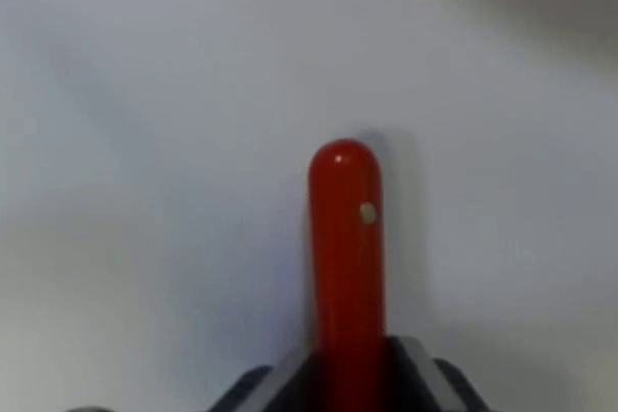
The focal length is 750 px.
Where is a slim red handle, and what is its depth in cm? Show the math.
Position in the image: (345, 234)
Opposite edges: (314, 345), (384, 343)
Size in the image = √((384 − 314)² + (345 − 343)²) = 70 px
Real size ≈ 1.5 cm
Distance from the camera = focal length × real size ÷ size in the image = 750 × 1.5 ÷ 70 = 16.1 cm
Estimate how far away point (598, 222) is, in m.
0.176
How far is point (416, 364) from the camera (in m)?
0.155
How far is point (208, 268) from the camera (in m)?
0.176
